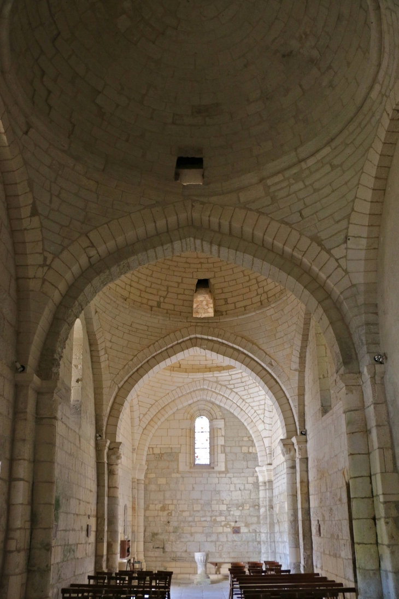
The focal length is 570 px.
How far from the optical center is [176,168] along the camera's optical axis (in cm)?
960

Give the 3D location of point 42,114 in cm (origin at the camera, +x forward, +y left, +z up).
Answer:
(828, 226, 268)

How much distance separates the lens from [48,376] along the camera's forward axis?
8.10 meters

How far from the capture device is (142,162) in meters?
9.50

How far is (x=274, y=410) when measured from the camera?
17609 millimetres

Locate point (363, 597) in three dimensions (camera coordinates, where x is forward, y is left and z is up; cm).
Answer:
(716, -205, -372)

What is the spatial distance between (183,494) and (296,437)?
7.10 meters

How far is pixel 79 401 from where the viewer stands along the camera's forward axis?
11203mm

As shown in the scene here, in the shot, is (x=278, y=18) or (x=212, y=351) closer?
(x=278, y=18)

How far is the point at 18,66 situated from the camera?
301 inches

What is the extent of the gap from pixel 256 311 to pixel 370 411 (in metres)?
6.20

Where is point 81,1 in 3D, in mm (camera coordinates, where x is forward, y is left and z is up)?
(8672, 1783, 4501)

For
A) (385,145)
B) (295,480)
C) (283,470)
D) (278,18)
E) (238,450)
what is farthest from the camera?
(238,450)

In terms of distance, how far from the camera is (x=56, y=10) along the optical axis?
8273mm

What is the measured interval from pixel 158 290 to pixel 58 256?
5753 mm

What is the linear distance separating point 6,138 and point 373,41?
4.74 m

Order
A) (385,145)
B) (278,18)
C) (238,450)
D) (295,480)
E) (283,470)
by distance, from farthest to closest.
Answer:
(238,450), (283,470), (295,480), (278,18), (385,145)

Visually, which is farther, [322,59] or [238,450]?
[238,450]

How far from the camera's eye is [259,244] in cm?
916

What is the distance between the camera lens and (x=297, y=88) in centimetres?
911

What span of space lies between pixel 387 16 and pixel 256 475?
15.0 meters

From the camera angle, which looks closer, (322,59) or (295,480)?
(322,59)

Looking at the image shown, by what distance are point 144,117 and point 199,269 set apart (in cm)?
539
